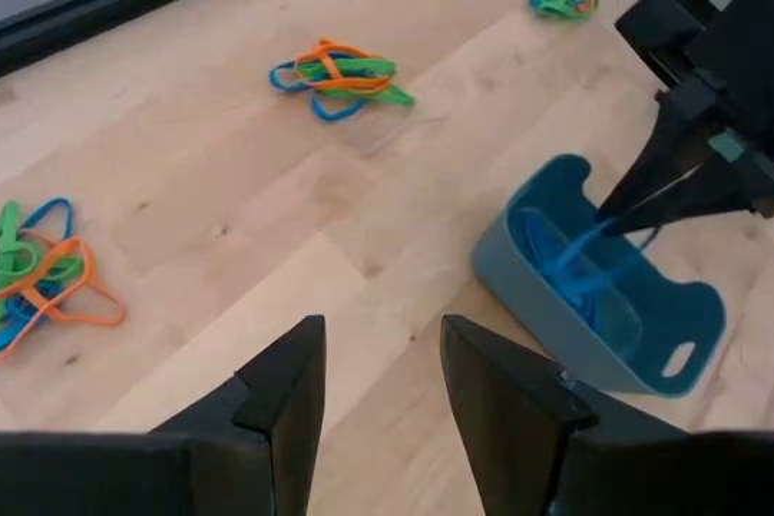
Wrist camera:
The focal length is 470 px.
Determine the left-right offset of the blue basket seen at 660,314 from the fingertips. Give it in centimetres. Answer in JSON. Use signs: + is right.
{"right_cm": 21.9}
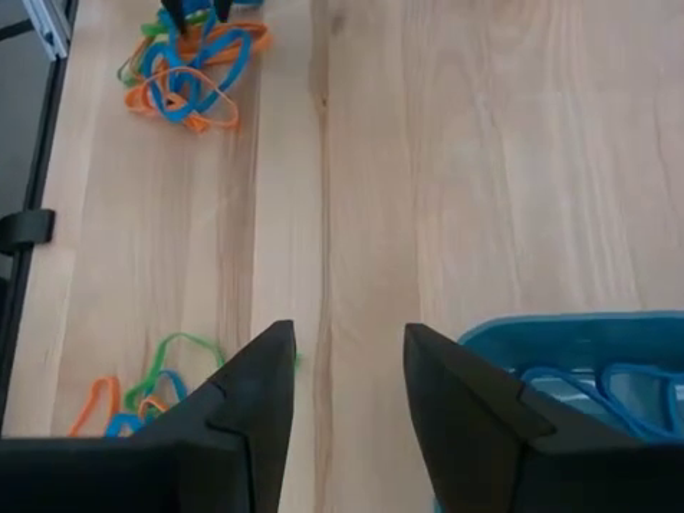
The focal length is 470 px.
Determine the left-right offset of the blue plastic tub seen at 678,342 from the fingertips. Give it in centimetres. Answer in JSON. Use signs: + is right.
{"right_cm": 12.1}
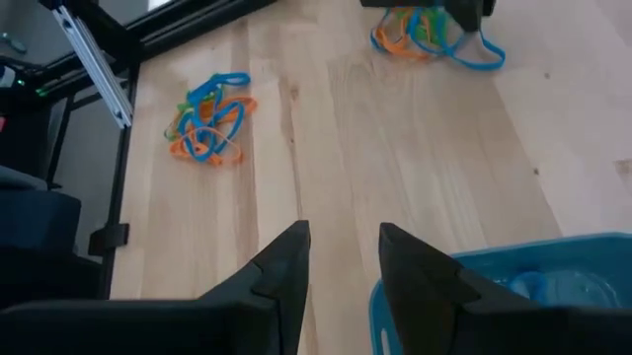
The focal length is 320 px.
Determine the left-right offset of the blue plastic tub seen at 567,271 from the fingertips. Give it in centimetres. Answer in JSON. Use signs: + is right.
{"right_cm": 15.0}
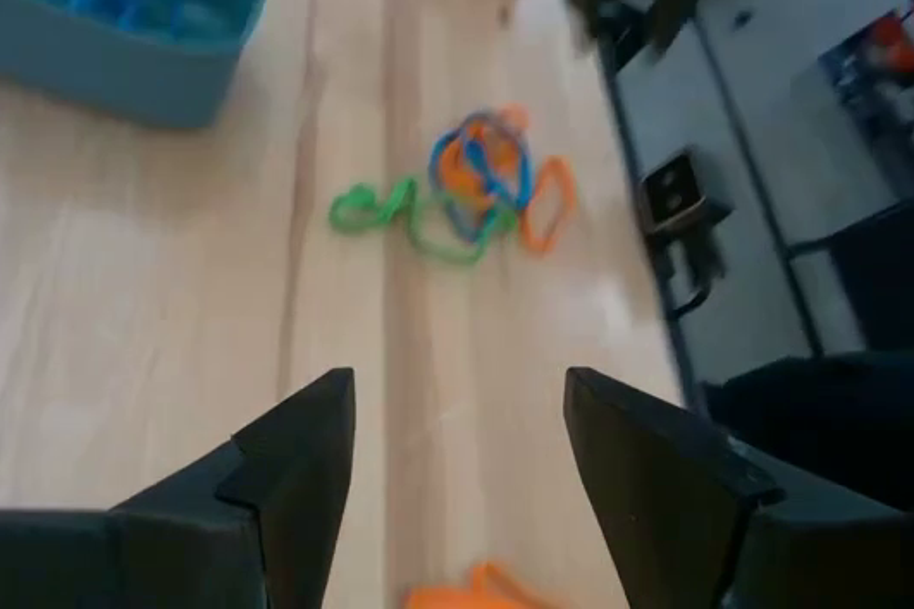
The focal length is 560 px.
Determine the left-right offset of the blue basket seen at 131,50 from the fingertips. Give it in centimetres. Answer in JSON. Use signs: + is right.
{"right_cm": -11.4}
